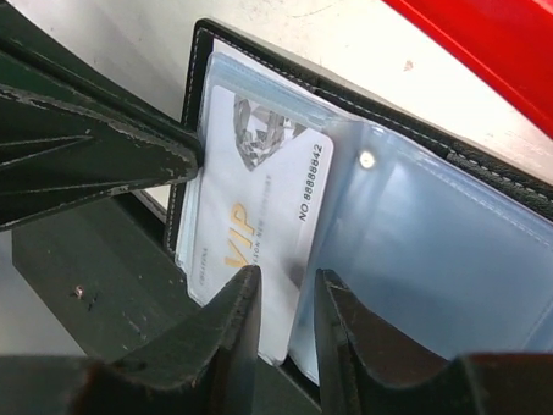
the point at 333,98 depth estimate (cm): 14.5
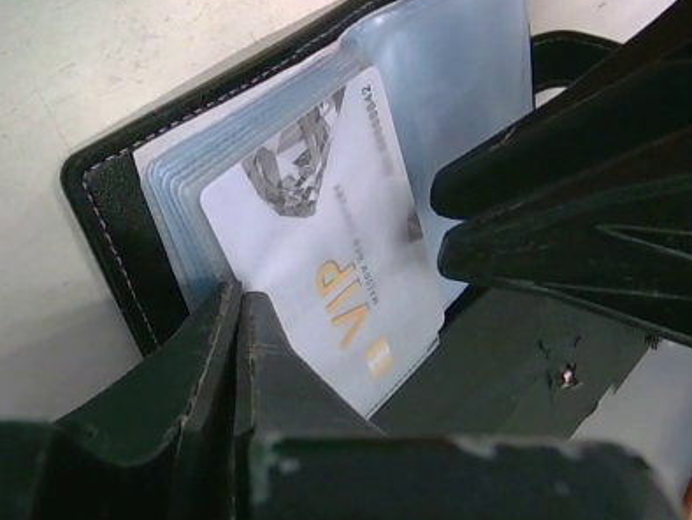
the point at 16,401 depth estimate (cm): 12.6
